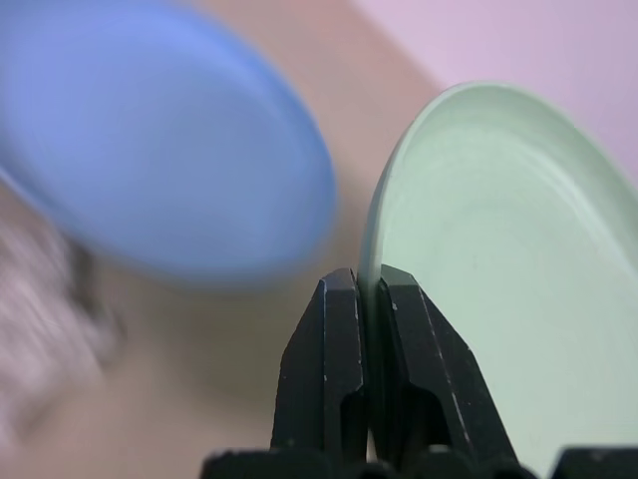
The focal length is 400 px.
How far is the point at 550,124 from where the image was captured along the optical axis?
18.3 centimetres

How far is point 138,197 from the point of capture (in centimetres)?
18.7

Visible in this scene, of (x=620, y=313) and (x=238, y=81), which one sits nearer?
(x=620, y=313)

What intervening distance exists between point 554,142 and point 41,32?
264 mm

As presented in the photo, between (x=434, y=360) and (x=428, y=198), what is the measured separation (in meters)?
0.09

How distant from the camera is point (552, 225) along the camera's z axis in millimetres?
187

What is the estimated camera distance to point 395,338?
71 mm

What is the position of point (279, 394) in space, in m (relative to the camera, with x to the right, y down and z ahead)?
(-0.006, 0.024, 0.062)

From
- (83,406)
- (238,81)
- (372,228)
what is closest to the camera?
(372,228)

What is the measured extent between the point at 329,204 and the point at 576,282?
14.9 centimetres

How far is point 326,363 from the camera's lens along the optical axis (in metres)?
0.07

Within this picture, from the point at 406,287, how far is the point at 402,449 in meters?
0.03

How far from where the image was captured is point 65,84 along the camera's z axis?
193 mm

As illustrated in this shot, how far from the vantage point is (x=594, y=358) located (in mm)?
171

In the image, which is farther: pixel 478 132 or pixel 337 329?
pixel 478 132

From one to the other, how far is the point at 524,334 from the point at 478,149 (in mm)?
77

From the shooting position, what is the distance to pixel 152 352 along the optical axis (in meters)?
0.16

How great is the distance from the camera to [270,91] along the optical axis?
0.28m

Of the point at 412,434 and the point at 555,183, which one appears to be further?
the point at 555,183

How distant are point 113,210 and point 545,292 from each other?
0.19 metres

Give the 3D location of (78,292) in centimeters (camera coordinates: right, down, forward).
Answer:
(-9.0, 2.0, 14.9)

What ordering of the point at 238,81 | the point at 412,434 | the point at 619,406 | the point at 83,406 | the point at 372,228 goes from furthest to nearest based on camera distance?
the point at 238,81, the point at 619,406, the point at 83,406, the point at 372,228, the point at 412,434

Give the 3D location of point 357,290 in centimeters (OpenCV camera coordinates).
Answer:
(0.9, 1.1, 8.2)
